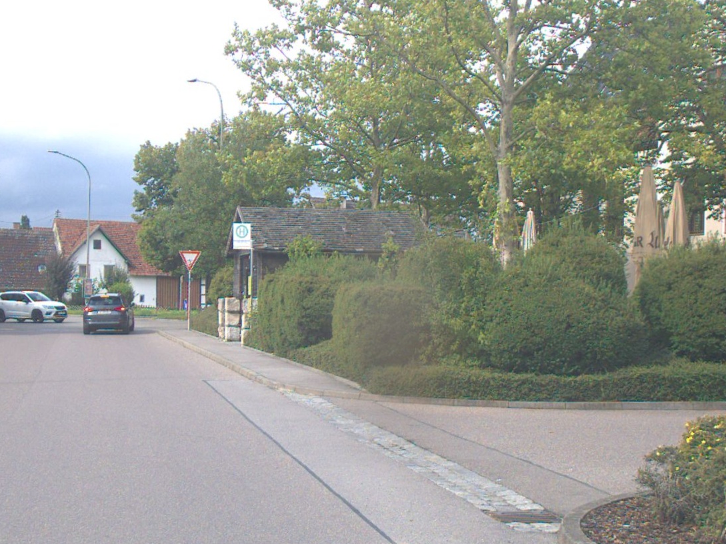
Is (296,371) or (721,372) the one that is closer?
(721,372)

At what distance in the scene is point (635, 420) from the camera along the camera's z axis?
1372 cm

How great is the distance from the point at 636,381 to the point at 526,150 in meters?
9.02

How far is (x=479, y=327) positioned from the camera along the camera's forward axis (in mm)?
15828

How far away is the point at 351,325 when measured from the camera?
17154 millimetres

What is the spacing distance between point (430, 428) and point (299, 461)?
109 inches

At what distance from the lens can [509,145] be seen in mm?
25190

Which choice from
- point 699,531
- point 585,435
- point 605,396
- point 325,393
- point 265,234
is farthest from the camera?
point 265,234

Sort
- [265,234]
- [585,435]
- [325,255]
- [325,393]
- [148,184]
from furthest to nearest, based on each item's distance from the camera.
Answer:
1. [148,184]
2. [265,234]
3. [325,255]
4. [325,393]
5. [585,435]

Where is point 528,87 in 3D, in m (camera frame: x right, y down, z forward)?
(3.99, -4.27, 26.67)

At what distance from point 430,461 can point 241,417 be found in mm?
4192

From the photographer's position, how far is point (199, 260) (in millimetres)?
41345

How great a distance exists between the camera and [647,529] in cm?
691

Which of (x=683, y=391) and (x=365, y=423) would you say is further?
(x=683, y=391)

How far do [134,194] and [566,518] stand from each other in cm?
5369

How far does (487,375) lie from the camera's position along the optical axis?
1553 cm

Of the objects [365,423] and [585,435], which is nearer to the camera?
[585,435]

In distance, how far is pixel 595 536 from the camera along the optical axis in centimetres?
647

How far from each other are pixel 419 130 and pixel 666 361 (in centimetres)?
2190

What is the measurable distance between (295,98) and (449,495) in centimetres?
2946

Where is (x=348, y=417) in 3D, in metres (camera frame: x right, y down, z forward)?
(-0.19, 1.82, 14.04)

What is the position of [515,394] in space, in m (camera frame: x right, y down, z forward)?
(2.16, 1.66, 15.45)

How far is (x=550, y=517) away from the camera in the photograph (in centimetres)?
778
